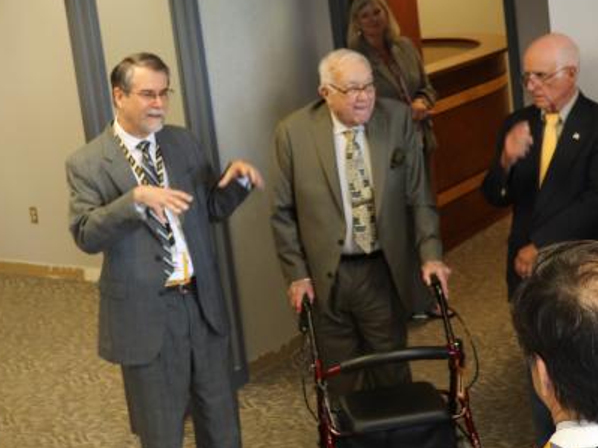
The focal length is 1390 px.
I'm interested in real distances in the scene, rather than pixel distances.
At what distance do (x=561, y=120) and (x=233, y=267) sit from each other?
7.32 ft

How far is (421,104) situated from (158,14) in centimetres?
144

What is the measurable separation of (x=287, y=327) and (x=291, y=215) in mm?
1947

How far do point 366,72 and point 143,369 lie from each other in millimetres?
1398

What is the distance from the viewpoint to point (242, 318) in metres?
6.94

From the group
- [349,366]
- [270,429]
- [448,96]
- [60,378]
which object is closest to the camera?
[349,366]

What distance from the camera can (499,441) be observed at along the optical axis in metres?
5.79

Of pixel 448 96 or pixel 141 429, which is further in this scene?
pixel 448 96

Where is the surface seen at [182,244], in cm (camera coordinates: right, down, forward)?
(-41, 7, 487)

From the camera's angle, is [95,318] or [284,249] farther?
[95,318]

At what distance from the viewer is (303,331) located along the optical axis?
5.14 meters

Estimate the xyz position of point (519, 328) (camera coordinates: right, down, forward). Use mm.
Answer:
(321, 154, 2073)

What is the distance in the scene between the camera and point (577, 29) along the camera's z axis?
5262 mm

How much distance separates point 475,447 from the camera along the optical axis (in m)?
4.74

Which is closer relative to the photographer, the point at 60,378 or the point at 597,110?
the point at 597,110

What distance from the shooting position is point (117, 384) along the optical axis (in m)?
7.19

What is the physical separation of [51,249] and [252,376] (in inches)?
123

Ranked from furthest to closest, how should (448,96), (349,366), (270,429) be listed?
(448,96), (270,429), (349,366)

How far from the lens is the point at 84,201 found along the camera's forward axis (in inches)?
189

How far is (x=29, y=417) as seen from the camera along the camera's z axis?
6813 millimetres

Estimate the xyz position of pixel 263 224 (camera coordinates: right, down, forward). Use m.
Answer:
(-0.19, 0.00, 7.18)

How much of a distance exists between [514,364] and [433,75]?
107 inches

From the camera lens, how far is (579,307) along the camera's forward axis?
1975 mm
